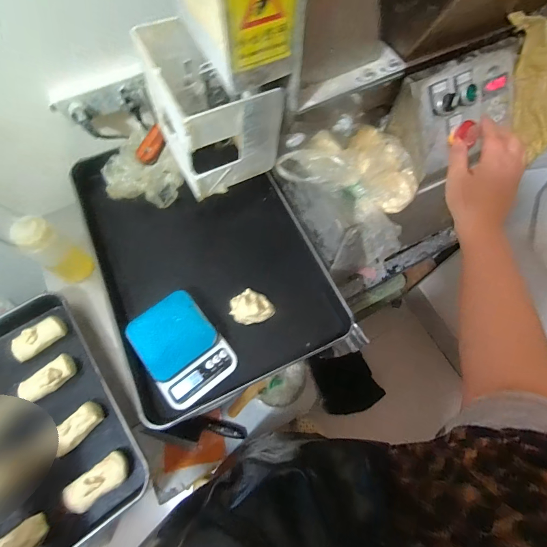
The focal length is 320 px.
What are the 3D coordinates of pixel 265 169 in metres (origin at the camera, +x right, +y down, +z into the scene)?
(-0.012, -0.162, 0.504)

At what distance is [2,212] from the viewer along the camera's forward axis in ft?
2.284

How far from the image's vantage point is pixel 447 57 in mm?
463

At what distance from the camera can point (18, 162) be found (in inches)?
26.08

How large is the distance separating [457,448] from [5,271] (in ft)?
3.790

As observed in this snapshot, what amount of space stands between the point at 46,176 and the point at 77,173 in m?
0.069

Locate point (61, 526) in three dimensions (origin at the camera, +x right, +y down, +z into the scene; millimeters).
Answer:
(-335, 398, 509)

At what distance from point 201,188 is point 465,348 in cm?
39.2

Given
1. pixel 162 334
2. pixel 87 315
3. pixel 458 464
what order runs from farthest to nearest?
1. pixel 87 315
2. pixel 162 334
3. pixel 458 464

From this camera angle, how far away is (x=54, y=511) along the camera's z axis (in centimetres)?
51.5

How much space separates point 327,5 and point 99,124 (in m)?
0.501

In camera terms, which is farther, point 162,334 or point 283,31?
point 162,334

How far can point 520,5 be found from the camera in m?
0.457

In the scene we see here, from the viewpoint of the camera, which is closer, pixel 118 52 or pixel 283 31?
pixel 283 31

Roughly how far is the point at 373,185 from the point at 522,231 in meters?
0.594

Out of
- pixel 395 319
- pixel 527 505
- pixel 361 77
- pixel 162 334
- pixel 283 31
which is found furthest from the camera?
pixel 395 319

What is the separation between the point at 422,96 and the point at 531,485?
0.464 meters

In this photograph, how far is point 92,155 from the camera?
736 millimetres

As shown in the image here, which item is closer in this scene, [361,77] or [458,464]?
[458,464]

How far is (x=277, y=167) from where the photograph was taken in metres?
0.519

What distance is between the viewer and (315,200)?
56.8cm

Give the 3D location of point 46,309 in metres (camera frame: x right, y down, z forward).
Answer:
(-0.441, 0.070, 0.627)

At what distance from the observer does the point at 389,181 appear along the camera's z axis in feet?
1.597
